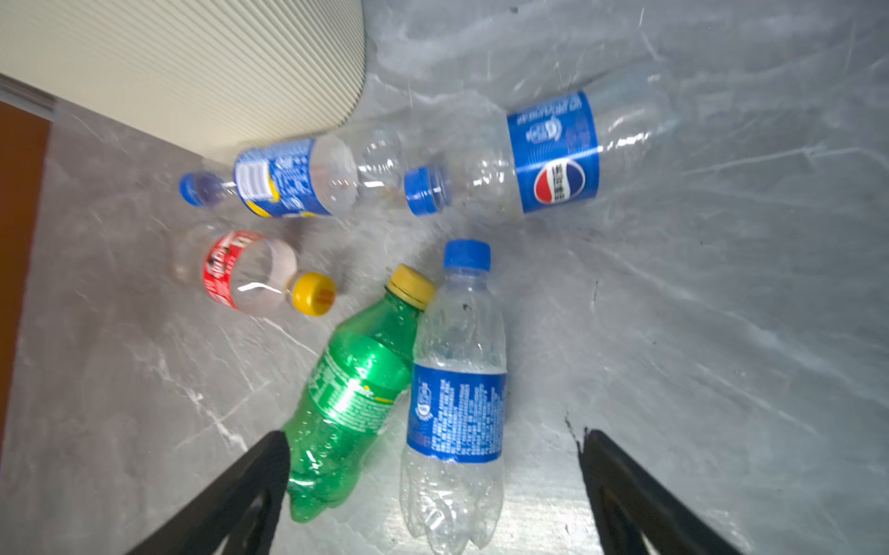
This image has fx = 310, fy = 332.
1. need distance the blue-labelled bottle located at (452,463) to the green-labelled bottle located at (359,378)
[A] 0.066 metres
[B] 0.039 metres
A
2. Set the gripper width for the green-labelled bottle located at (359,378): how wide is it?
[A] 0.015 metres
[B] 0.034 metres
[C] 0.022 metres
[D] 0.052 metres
D
